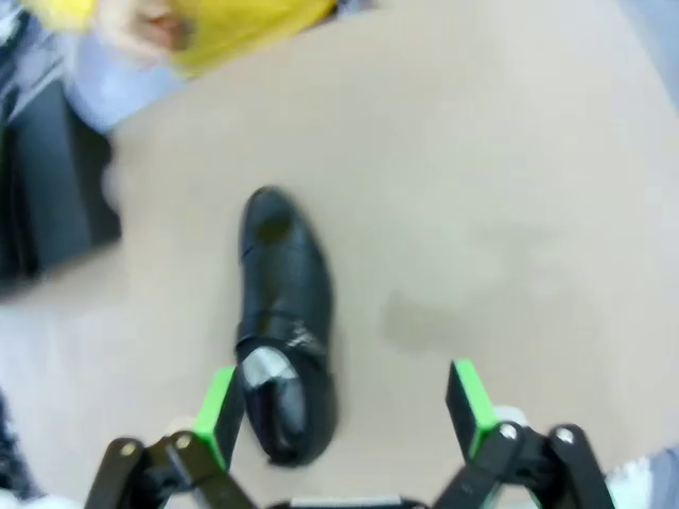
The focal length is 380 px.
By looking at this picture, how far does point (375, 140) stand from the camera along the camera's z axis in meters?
0.392

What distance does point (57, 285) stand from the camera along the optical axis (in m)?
0.507

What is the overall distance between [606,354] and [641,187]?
0.598 ft

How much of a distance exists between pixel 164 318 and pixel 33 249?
0.244 m

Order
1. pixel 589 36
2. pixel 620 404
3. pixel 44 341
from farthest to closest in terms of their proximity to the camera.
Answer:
pixel 44 341, pixel 589 36, pixel 620 404

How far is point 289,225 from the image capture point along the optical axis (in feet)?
1.230

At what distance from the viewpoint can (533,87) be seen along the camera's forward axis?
1.153ft

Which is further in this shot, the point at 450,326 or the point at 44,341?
the point at 44,341

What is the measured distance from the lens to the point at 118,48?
0.339 meters

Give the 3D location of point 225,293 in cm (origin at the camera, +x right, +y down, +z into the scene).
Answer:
(-13.0, 3.5, 42.5)

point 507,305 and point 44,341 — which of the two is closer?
point 507,305

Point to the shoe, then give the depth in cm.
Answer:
[281, 317], 32.9 cm

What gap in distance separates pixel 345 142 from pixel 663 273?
14.91 inches

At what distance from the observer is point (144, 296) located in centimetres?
45.6

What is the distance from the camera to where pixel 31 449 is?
53.1cm

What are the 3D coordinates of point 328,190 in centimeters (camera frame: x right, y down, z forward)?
(-1.2, -7.6, 40.1)

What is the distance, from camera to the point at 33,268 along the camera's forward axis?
44.1 centimetres

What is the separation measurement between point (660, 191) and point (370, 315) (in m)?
0.352
